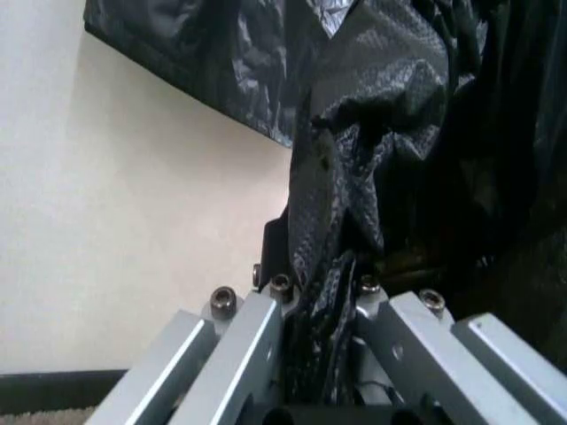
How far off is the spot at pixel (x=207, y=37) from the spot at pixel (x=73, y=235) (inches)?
9.6
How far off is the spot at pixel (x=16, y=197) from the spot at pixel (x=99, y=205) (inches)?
2.9
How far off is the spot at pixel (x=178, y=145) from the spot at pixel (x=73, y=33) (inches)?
5.0
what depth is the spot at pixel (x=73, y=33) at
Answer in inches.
10.4
